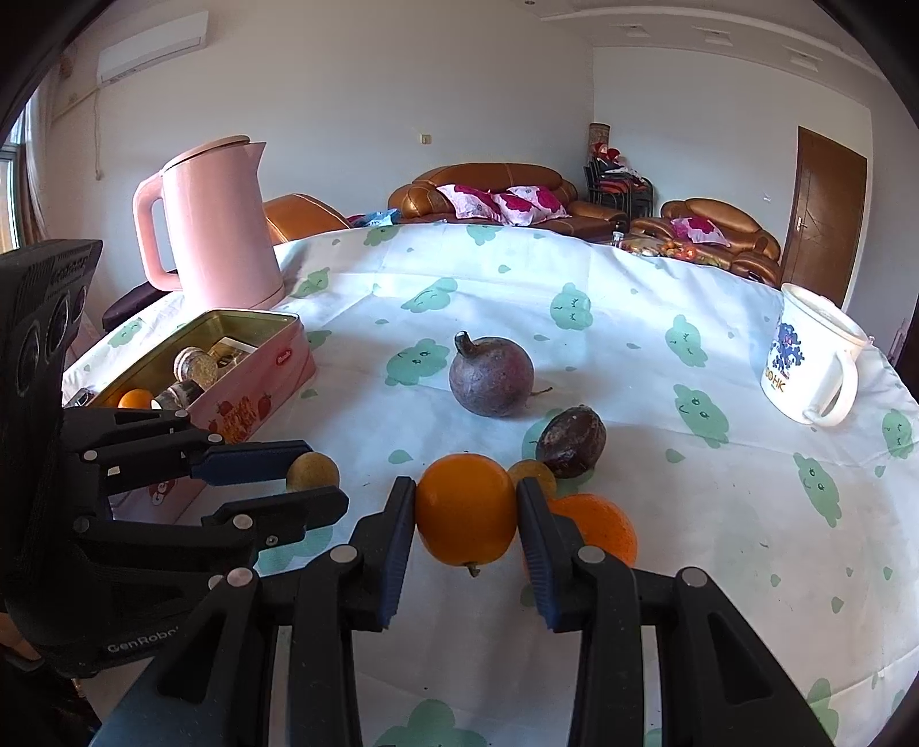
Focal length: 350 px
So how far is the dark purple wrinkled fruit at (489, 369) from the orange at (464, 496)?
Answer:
The distance is about 0.102 meters.
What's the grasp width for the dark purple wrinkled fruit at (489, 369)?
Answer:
I'd put it at 0.049 meters.
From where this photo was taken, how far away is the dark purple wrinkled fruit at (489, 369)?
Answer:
Around 0.197 meters.
